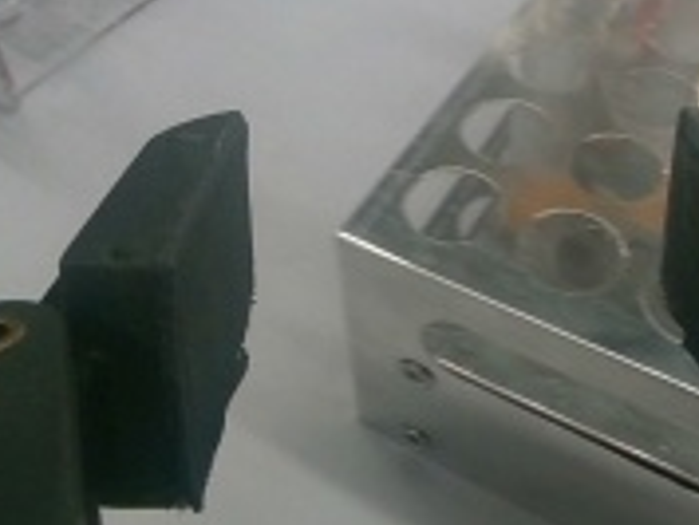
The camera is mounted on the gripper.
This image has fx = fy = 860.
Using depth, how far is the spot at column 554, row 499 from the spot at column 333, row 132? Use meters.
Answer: 0.141 m
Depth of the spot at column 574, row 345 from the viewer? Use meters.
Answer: 0.144 m
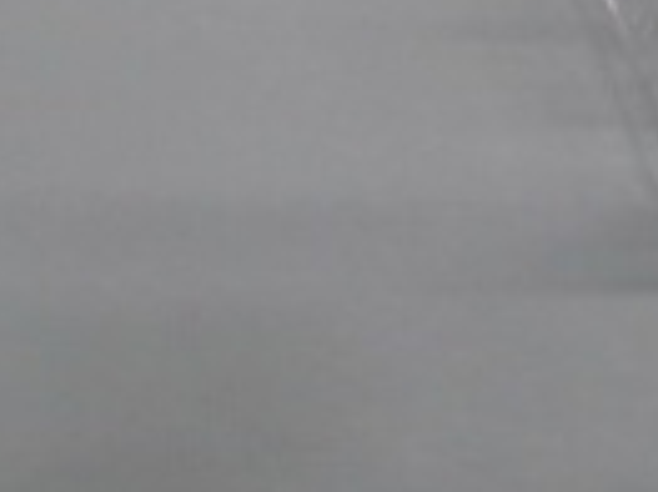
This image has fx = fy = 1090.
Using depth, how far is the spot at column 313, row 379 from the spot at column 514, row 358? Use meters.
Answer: 0.033 m
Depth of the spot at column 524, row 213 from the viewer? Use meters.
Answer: 0.201 m
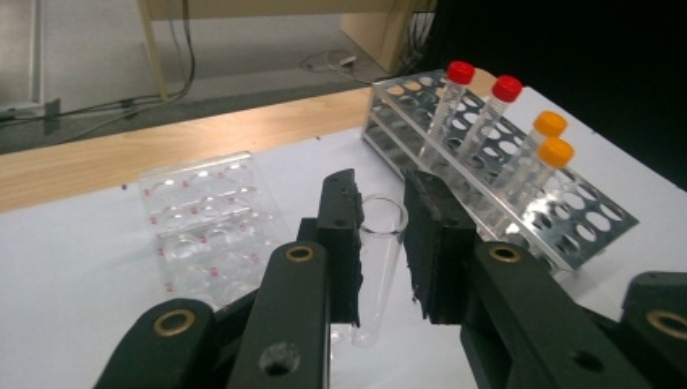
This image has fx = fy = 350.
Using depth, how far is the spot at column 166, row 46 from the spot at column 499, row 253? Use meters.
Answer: 2.069 m
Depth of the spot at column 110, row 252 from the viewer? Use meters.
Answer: 0.273 m
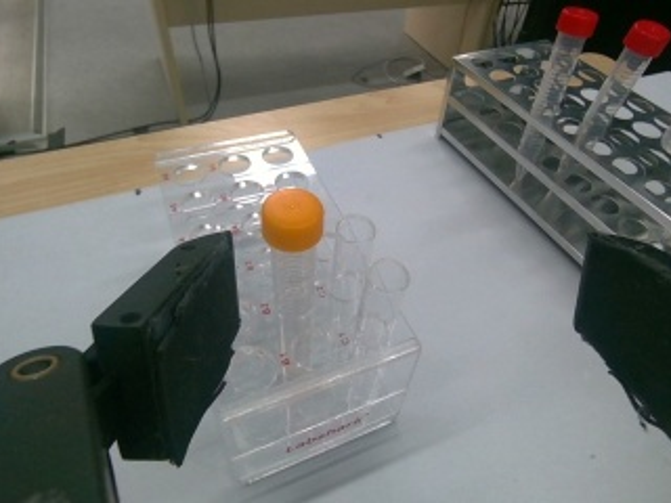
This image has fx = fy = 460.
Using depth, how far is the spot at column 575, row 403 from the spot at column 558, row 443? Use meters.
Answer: 0.027 m
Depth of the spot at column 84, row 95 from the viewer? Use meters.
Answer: 1.727 m
